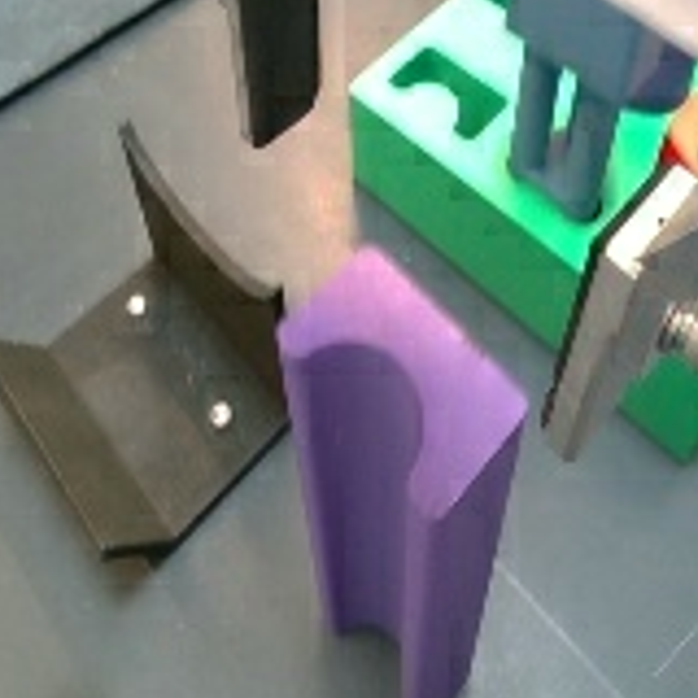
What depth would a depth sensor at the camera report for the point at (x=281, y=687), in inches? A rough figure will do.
11 inches
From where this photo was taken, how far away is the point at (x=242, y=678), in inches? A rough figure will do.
11 inches
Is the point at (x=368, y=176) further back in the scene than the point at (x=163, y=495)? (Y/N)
Y
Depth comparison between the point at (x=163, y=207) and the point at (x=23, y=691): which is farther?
The point at (x=163, y=207)
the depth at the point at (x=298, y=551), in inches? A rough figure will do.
12 inches
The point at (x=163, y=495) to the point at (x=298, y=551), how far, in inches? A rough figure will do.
3 inches
